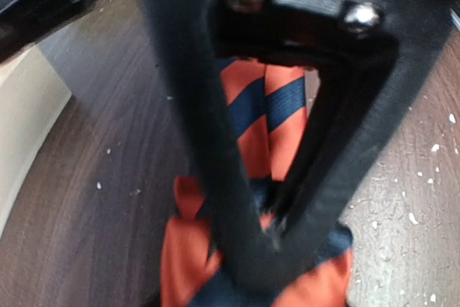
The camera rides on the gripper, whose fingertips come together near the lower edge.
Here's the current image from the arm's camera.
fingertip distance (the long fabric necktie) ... 4.1 cm
